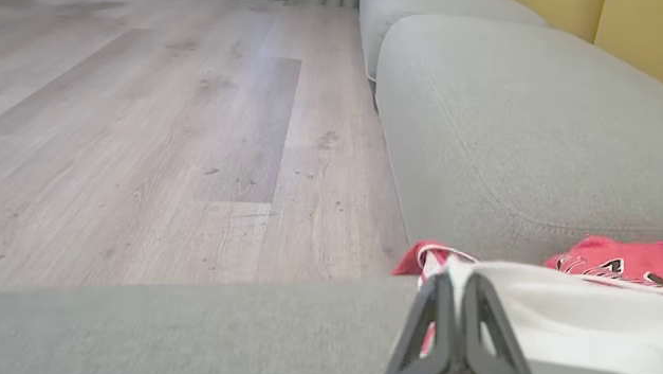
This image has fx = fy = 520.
In this photo, of the spot at pixel [356, 71] and the spot at pixel [236, 136], the one closer to the camera is the spot at pixel [236, 136].
Between the spot at pixel [408, 288] and the spot at pixel [205, 170], the one more in the foreground is the spot at pixel [408, 288].
Seen from the camera, the spot at pixel [448, 10] lies further off than the spot at pixel [44, 191] by about 0.3 m.
In camera coordinates, the spot at pixel [55, 183] has a depth of 1.2 m.
